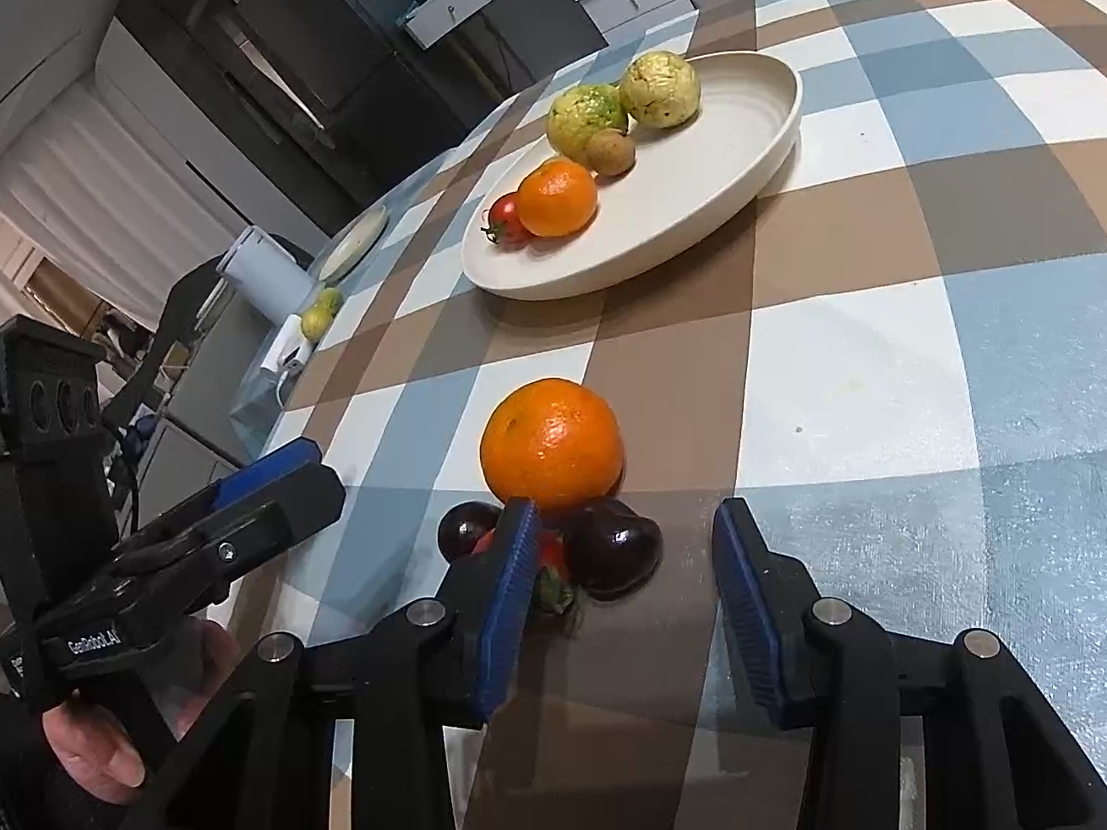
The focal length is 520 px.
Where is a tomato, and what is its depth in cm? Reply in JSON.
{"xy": [503, 228], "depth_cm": 26.7}
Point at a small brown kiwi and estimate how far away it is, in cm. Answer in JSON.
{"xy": [610, 152], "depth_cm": 25.8}
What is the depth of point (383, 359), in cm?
31.4
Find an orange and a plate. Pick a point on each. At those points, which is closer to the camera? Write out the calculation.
Orange: at (549, 442), depth: about 13.8 cm
Plate: at (695, 175), depth: about 23.5 cm
Depths: 13.8 < 23.5
Closer: orange
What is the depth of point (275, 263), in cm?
95.7
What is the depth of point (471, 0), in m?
1.42
